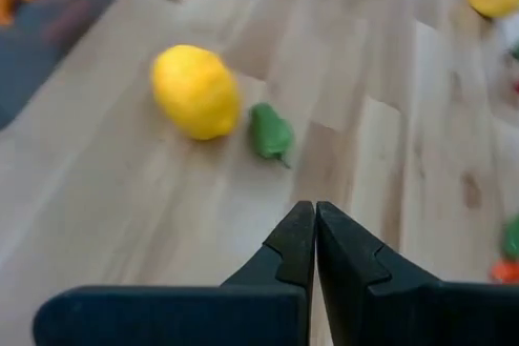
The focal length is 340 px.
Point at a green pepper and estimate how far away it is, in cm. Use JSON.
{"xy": [270, 129], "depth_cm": 23.4}
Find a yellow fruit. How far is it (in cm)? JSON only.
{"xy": [195, 95], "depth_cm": 20.0}
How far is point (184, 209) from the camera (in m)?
0.211
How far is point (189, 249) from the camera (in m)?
0.201
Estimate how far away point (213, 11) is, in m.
0.297
